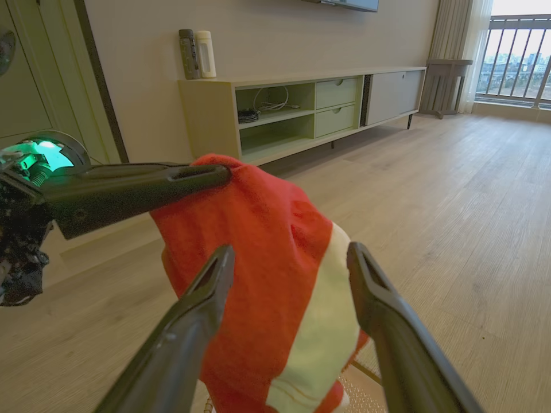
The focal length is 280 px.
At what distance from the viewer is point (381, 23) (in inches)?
90.20

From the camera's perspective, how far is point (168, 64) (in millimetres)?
1312

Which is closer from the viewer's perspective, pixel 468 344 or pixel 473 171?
pixel 468 344

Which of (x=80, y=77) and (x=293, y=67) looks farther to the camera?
(x=293, y=67)

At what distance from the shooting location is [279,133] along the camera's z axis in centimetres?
177.5

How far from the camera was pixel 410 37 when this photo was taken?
267.5 cm

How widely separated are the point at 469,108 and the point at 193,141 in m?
3.263

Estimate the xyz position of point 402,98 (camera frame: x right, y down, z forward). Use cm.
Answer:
(100.3, -85.1, 220.6)

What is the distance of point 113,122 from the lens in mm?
1237

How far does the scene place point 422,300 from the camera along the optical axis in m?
0.777

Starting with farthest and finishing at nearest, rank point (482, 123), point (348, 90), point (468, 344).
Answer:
point (482, 123)
point (348, 90)
point (468, 344)

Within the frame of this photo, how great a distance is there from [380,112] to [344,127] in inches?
15.66

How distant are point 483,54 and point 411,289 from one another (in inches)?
135.48

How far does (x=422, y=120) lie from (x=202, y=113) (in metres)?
2.506

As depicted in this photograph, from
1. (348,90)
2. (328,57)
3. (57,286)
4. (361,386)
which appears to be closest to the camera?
(361,386)

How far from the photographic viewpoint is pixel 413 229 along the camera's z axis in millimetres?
1097

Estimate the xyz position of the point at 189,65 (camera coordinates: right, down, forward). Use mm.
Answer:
(-404, -667, 1354)

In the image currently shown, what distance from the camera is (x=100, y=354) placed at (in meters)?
0.703

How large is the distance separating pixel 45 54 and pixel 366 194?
4.724ft

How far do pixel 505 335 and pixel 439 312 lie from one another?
151mm

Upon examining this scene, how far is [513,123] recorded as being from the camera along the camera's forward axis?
2.748 meters

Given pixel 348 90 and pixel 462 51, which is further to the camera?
pixel 462 51

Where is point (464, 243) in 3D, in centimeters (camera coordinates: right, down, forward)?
(69.0, 13.6, 100.6)
